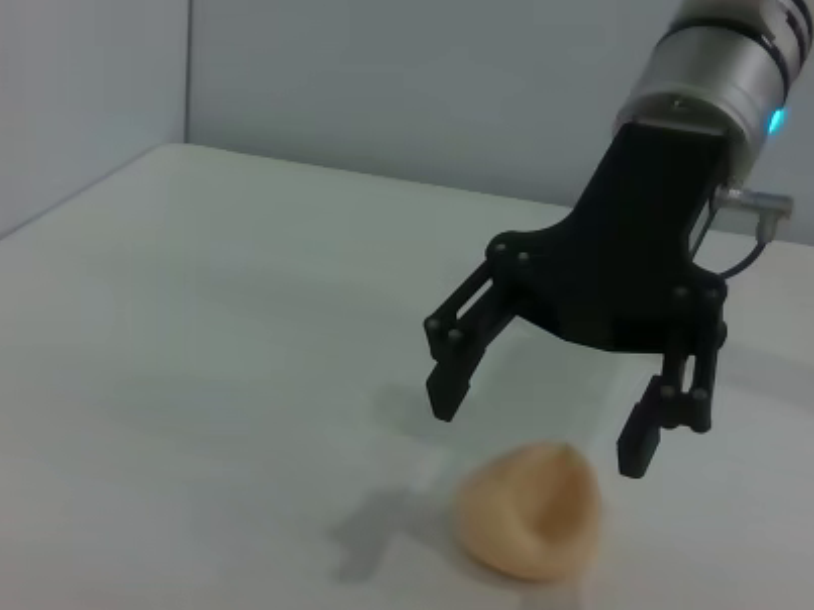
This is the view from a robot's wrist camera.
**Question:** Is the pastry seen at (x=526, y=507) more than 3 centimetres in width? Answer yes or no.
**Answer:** Yes

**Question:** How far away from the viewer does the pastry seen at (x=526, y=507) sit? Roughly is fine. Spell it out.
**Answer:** Forty-eight centimetres

